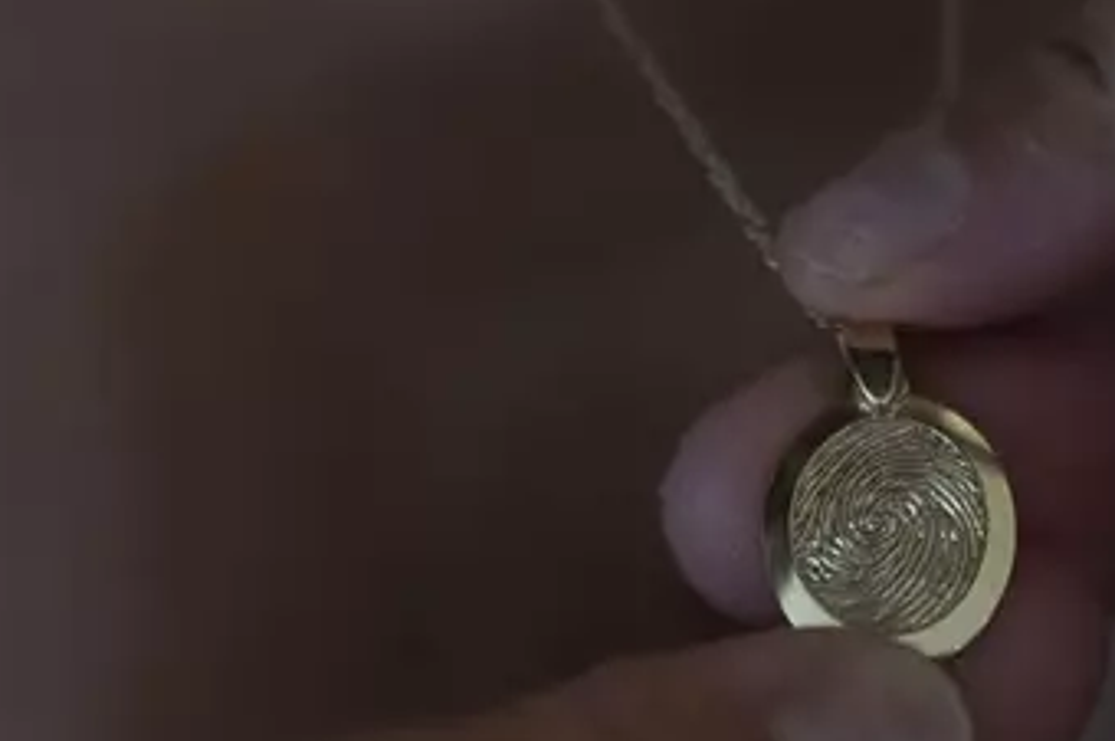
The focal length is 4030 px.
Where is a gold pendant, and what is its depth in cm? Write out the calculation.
Pixel: (893, 516)
Edges: (854, 329), (923, 654)
Span in the image = √((923 - 854)² + (654 - 329)²) = 332 px
Actual span ≈ 2.1 cm
Distance = focal length × actual span / span in the image = 4030 × 2.1 / 332 = 25.5 cm
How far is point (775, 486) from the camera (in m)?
0.255
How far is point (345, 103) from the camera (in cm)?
27.3
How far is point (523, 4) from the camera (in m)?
0.276
